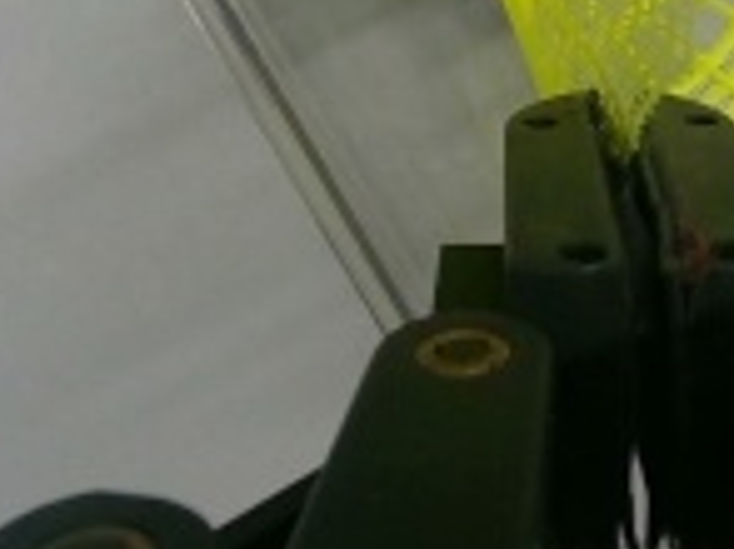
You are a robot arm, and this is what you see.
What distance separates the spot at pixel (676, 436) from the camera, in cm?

8.5 centimetres

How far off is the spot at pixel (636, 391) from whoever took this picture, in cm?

8.7 centimetres

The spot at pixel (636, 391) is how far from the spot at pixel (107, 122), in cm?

10.1 centimetres

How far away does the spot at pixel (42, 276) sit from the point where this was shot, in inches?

6.5 inches

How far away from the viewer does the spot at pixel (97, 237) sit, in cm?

16.4 centimetres

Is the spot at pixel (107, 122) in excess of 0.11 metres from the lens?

Yes

